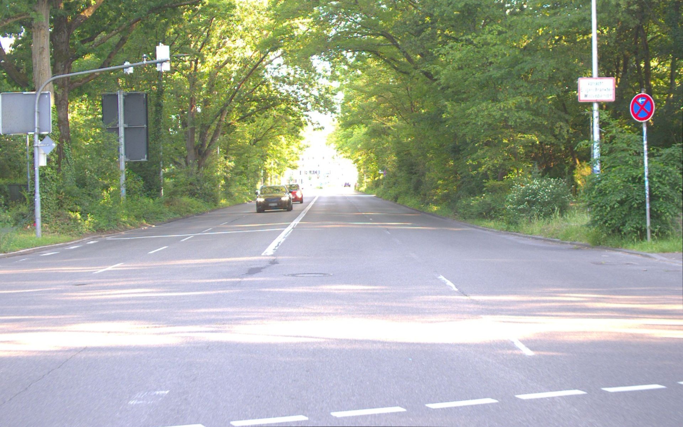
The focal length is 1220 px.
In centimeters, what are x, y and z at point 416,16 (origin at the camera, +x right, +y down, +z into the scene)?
(324, -807, 5151)

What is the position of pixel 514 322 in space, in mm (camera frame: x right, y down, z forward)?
(1920, 1235, 13367)

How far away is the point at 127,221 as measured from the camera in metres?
45.2

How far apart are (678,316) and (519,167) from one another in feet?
98.4

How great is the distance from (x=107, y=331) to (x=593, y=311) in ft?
18.5

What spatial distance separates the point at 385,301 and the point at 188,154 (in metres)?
55.3

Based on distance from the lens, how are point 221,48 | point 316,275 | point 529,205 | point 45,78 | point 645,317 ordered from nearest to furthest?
point 645,317 → point 316,275 → point 529,205 → point 45,78 → point 221,48

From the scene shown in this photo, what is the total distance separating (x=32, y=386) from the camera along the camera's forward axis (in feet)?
32.2

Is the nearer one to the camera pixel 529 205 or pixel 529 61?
pixel 529 205

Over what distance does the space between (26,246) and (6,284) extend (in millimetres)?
13088

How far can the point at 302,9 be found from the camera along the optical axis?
5440 centimetres

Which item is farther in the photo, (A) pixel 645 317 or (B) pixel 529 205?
(B) pixel 529 205

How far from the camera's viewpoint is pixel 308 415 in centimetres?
824

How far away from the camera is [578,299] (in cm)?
1584

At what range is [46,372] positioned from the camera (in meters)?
10.5

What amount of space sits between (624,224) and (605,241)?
1.23m

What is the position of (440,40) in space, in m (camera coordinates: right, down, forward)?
(4.11, -6.81, 49.39)

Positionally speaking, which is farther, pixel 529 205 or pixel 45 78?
pixel 45 78

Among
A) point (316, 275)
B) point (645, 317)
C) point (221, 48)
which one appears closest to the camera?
point (645, 317)

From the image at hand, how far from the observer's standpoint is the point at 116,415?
27.3 feet

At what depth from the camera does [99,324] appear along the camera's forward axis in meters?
14.0

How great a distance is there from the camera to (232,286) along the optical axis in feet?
59.3

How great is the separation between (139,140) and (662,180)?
107 ft
